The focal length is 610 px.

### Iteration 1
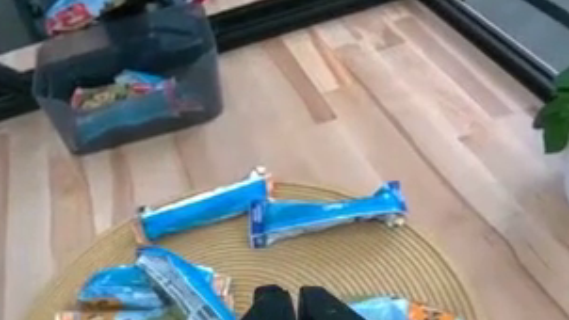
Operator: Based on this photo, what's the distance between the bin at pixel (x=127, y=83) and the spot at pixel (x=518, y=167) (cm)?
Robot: 41.8 centimetres
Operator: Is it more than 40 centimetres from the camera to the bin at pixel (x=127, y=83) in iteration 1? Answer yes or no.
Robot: Yes
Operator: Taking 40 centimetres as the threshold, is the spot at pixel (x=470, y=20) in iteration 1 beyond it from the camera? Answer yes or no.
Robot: Yes

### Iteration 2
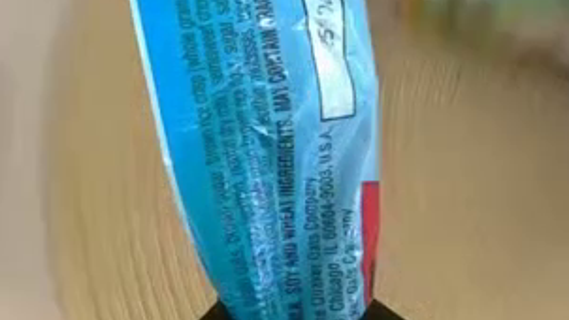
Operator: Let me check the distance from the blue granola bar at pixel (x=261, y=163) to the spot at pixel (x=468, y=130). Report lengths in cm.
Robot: 12.3 centimetres
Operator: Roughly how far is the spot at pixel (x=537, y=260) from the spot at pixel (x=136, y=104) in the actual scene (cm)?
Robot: 13.4 centimetres
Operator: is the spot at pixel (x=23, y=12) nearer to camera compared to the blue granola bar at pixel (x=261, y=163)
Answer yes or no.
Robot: No
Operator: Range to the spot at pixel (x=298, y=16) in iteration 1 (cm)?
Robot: 80.0 centimetres
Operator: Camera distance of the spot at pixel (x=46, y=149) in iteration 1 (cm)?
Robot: 67.4 centimetres
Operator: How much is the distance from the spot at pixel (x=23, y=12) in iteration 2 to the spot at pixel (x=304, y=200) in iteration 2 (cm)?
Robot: 16.6 centimetres
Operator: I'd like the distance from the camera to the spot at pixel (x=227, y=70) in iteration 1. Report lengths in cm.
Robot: 74.9 centimetres
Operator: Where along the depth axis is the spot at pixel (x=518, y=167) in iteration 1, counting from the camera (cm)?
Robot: 54.8 centimetres
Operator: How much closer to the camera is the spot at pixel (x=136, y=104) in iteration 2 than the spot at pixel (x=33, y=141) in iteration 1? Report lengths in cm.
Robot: 49.0 centimetres
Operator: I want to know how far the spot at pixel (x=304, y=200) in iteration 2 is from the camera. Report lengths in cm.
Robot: 8.4 centimetres
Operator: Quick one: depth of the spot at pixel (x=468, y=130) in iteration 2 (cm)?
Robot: 19.0 centimetres
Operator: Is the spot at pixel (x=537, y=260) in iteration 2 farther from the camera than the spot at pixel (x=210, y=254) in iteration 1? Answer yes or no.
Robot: No
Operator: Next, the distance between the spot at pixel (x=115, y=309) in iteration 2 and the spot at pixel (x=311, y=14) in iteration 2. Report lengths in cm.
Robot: 13.9 centimetres
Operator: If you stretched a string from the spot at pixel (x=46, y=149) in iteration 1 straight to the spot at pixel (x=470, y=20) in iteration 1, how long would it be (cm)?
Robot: 50.3 centimetres
